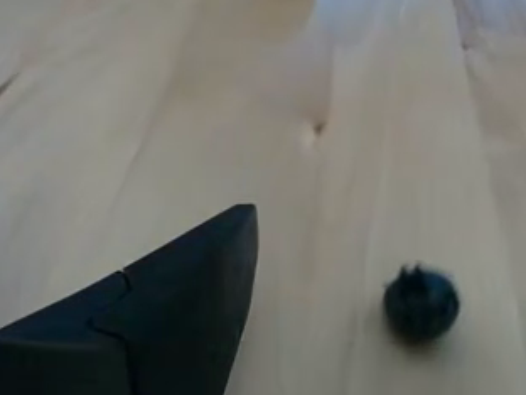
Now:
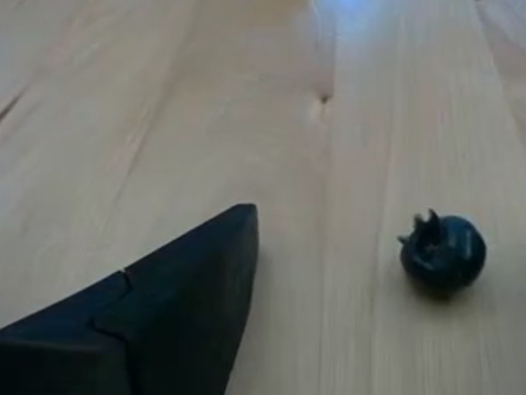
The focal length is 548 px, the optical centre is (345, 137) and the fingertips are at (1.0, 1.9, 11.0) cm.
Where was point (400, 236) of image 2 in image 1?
[383, 281]
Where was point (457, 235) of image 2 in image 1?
[437, 290]
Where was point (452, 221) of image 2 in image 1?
[433, 278]
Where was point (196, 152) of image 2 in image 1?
[191, 164]
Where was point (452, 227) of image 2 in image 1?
[433, 283]
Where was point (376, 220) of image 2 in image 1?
[360, 261]
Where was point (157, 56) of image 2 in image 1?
[156, 56]
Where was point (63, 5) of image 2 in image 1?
out of view
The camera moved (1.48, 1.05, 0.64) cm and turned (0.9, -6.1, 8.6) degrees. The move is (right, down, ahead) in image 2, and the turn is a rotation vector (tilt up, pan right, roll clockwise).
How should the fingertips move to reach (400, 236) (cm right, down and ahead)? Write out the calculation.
Match in image 1: (383, 281)
Lens distortion: small
Without the rotation = (383, 281) rotated by (-0.9, 6.1, -8.6) degrees = (465, 281)
Disparity in x = 465 - 400 = 65 px
Pixels from centre = 465 - 345 = 120 px
Depth = (focal length × move right - pixels from centre × move ahead) / disparity = (548 × 1.48 - 120 × 0.64) / 65 = (811.04 - 76.8) / 65 = 734.24 / 65 = 11.3 cm
Right of the camera = (x - centre x) × depth / focal length = (400 - 345) × 11.3 / 548 = 1.1 cm
Down from the camera = (y - centre y) × depth / focal length = (236 - 137) × 11.3 / 548 = 2.0 cm
Offset = (right, down, depth) - fingertips = (1.1, 2.0, 11.3) - (1.0, 1.9, 11.0) = (0.1, 0.1, 0.3) cm
Between the fingers? yes
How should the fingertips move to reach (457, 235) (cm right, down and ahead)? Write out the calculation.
Match in image 1: (437, 290)
Lens distortion: small
Without the rotation = (437, 290) rotated by (-0.9, 6.1, -8.6) degrees = (522, 283)
Disparity in x = 522 - 457 = 65 px
Pixels from centre = 522 - 345 = 177 px
Depth = (focal length × move right - pixels from centre × move ahead) / disparity = (548 × 1.48 - 177 × 0.64) / 65 = (811.04 - 113.28) / 65 = 697.76 / 65 = 10.7 cm
Right of the camera = (x - centre x) × depth / focal length = (457 - 345) × 10.7 / 548 = 2.2 cm
Down from the camera = (y - centre y) × depth / focal length = (235 - 137) × 10.7 / 548 = 1.9 cm
Offset = (right, down, depth) - fingertips = (2.2, 1.9, 10.7) - (1.0, 1.9, 11.0) = (1.2, 0.0, -0.3) cm
Between the fingers? yes
